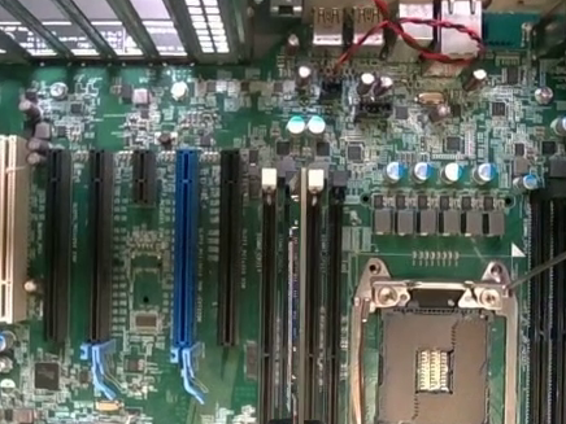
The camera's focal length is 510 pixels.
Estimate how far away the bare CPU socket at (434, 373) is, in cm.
23.8
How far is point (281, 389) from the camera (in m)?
0.239
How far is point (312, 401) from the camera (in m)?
0.238
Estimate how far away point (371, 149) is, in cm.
24.1
